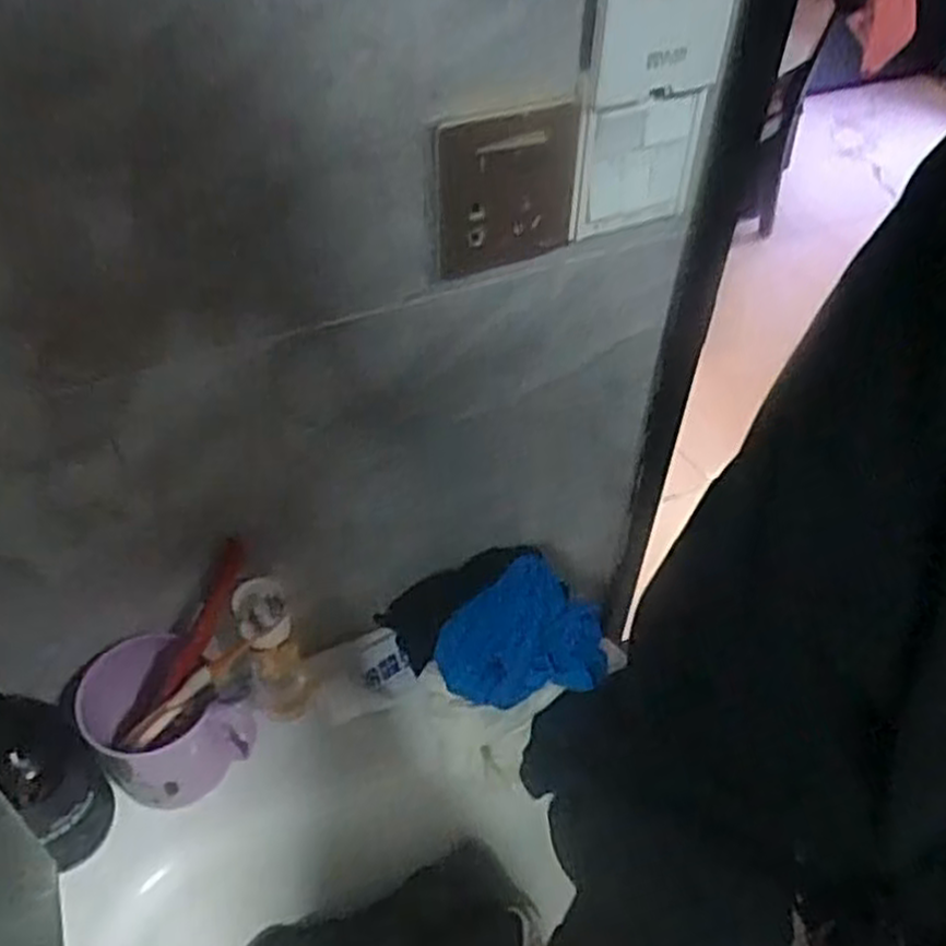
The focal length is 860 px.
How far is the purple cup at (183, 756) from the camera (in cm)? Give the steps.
Endpoints: (96, 657), (221, 782)
Actual size ~ 12.1 cm
Apparent size = sqrt((221 - 96)**2 + (782 - 657)**2) = 177 px
Depth = focal length * actual size / apparent size = 860 * 12.1 / 177 = 58.8 cm
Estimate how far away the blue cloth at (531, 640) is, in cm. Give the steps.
Endpoints: (447, 690), (567, 586)
Actual size ~ 11.6 cm
Apparent size = sqrt((567 - 447)**2 + (690 - 586)**2) = 159 px
Depth = focal length * actual size / apparent size = 860 * 11.6 / 159 = 62.7 cm
